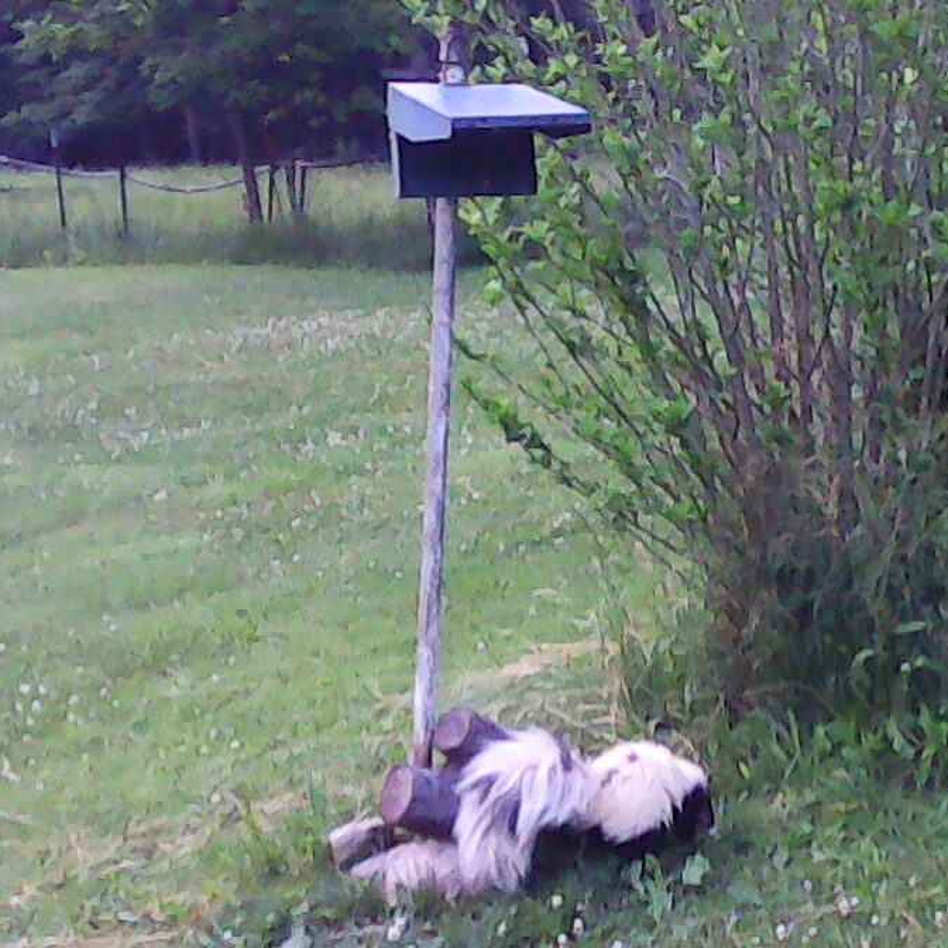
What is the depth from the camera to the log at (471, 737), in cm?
478.1
